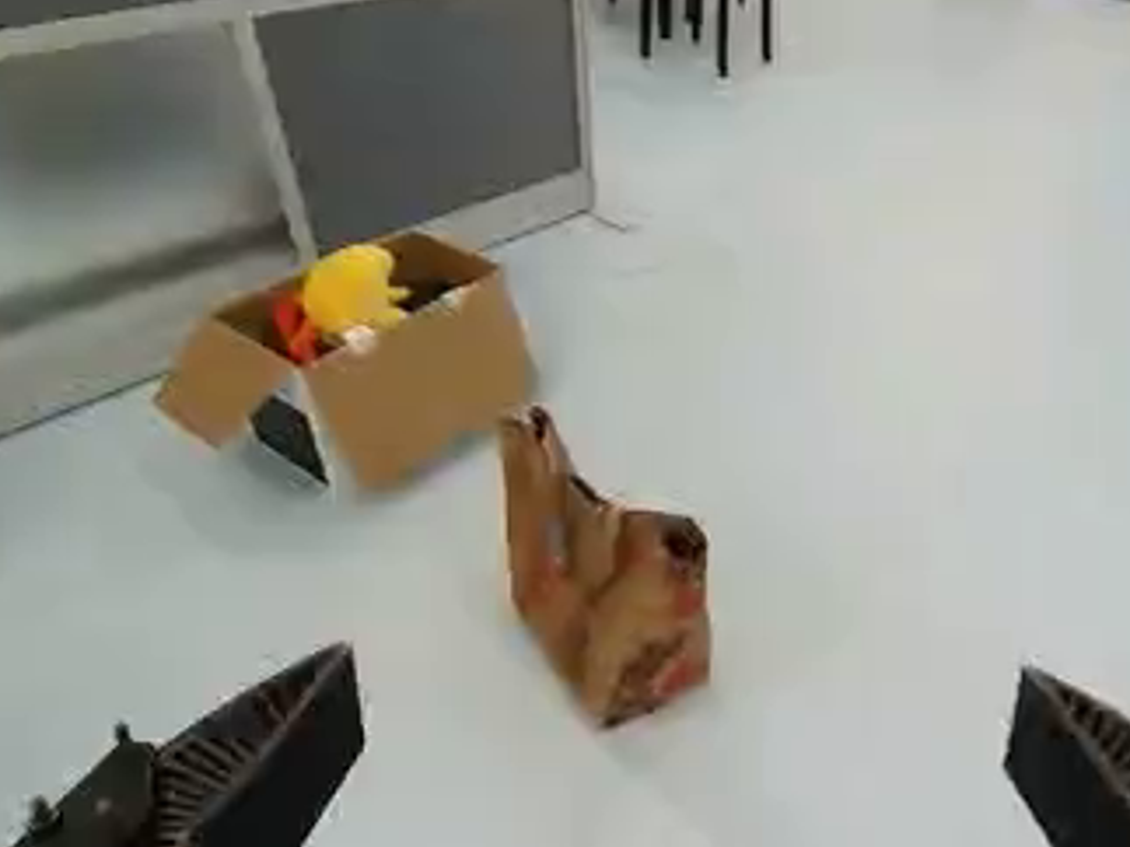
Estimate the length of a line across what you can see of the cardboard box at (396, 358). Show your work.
Physical size ≈ 57.6 cm
Endpoints: (202, 436), (517, 311)
Size in the image = √((517 − 202)² + (436 − 311)²) = 339 px
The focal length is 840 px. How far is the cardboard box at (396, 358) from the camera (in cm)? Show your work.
Distance from the camera = focal length × physical size ÷ size in the image = 840 × 57.6 ÷ 339 = 142.7 cm
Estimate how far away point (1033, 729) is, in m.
0.173
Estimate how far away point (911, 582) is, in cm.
136.7
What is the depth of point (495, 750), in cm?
112.8
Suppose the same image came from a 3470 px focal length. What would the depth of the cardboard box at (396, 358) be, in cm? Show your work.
Distance from the camera = focal length × physical size ÷ size in the image = 3470 × 57.6 ÷ 339 = 589.6 cm
